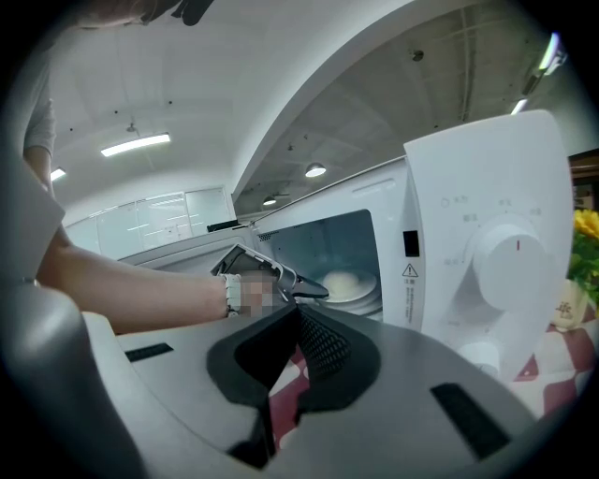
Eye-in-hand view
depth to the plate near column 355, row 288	11 in.
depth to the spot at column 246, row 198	195 in.
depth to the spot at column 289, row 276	8 in.
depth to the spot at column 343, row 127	112 in.
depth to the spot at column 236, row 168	104 in.
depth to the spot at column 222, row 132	98 in.
